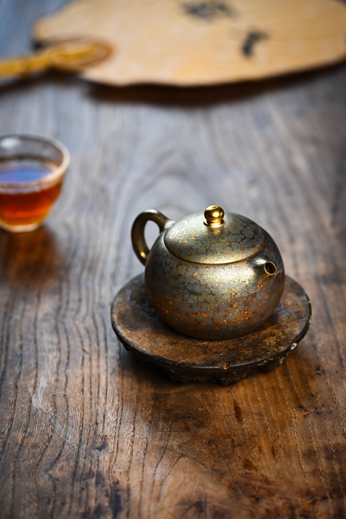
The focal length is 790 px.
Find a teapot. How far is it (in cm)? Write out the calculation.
Pixel: (210, 272)
Opposite edges: (131, 234), (278, 302)
Size in the image = √((278 - 131)² + (302 - 234)²) = 162 px
Real size ≈ 9.9 cm
Depth = focal length · real size / size in the image = 790 · 9.9 / 162 = 48.3 cm
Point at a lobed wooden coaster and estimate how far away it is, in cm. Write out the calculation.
Pixel: (208, 352)
Opposite edges: (117, 336), (300, 339)
Size in the image = √((300 - 117)² + (339 - 336)²) = 183 px
Real size ≈ 11.4 cm
Depth = focal length · real size / size in the image = 790 · 11.4 / 183 = 49.2 cm
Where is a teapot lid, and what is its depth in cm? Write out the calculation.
Pixel: (213, 237)
Opposite edges: (164, 239), (263, 236)
Size in the image = √((263 - 164)² + (239 - 236)²) = 99 px
Real size ≈ 6.1 cm
Depth = focal length · real size / size in the image = 790 · 6.1 / 99 = 48.7 cm
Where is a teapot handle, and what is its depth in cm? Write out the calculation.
Pixel: (140, 231)
Opposite edges: (136, 255), (157, 210)
Size in the image = √((157 - 136)² + (255 - 210)²) = 50 px
Real size ≈ 3.3 cm
Depth = focal length · real size / size in the image = 790 · 3.3 / 50 = 52.1 cm
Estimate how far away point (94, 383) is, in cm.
51.5
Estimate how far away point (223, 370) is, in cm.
47.5
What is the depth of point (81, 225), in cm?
69.9
